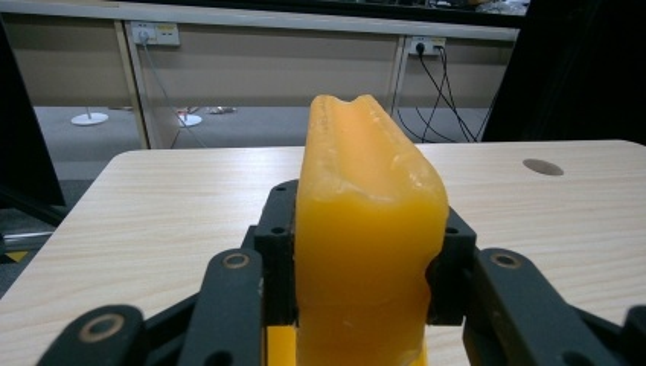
Question: From the camera, how far is the surface at 63,203 in metres? Round it. Format: JSON
Answer: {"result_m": 1.1}

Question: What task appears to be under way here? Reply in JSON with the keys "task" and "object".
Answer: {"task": "holding an object in a gripper over a table", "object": "glossy yellow-orange block-like item"}

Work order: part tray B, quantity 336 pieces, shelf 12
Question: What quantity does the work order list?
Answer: 336 pieces

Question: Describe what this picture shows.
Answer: A dark gripper is in front of a pale wood-grain table with a glossy yellow-orange block-like object between its jaws, and wall sockets with cables are in the background.

Question: dist the block at 366,199 to the surface at 297,141 in metres? Round it. Format: JSON
Answer: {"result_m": 2.0}

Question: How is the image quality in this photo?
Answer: Fairly clear but slightly soft

